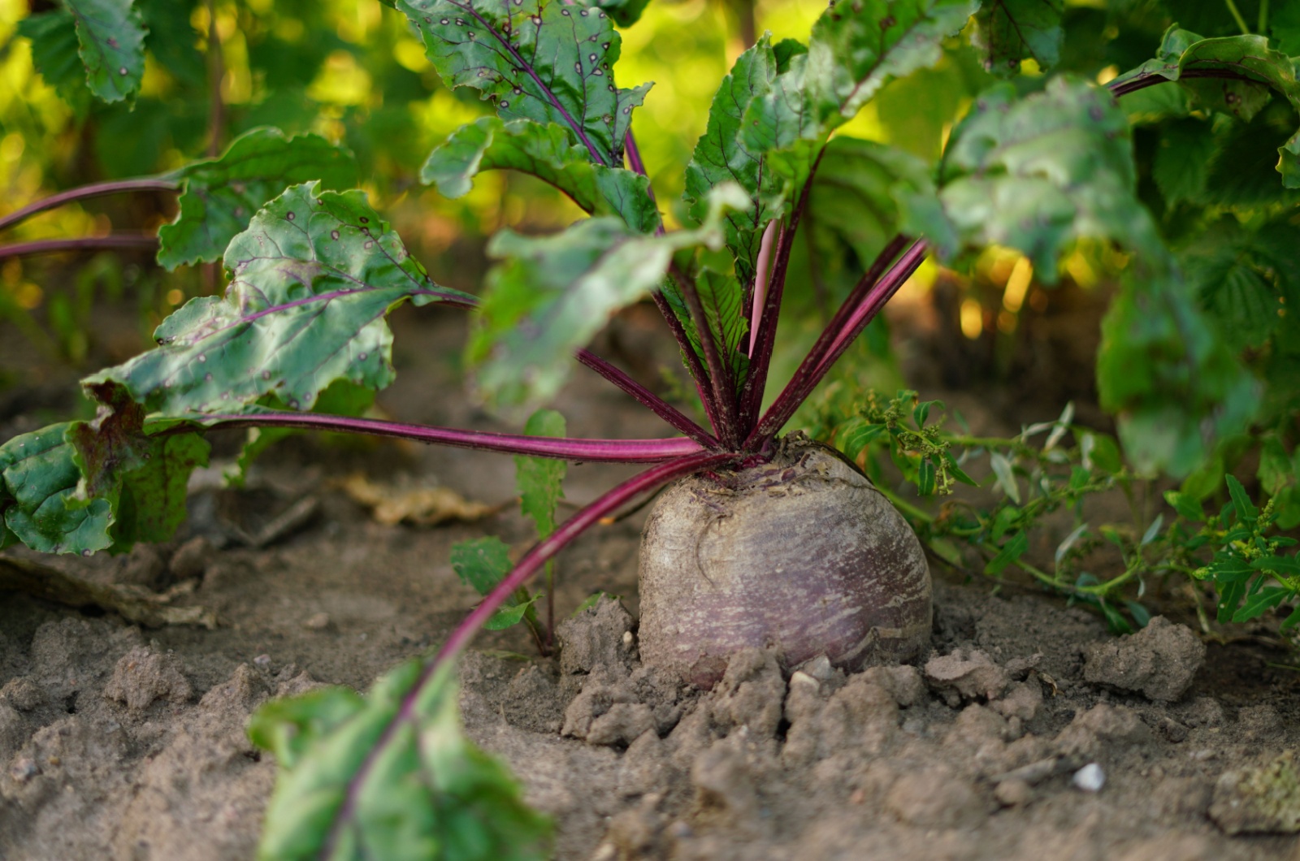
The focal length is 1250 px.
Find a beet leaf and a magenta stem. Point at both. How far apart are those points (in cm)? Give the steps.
Beet leaf: pixel (286, 313), depth ~ 40.0 cm
Magenta stem: pixel (465, 439), depth ~ 41.3 cm
Offset in the image plane ~ 6.9 cm
Depth offset = 41.3 - 40.0 = 1.3 cm
Straight-line distance = sqrt(offset in the image plane**2 + depth offset**2) = sqrt(6.9**2 + 1.3**2) = 7.0 cm
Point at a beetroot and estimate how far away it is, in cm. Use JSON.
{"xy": [782, 567], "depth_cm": 39.8}
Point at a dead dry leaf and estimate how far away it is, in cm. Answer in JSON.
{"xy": [413, 502], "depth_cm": 58.6}
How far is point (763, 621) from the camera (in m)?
0.398
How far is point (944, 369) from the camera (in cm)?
70.9
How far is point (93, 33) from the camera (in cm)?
49.6
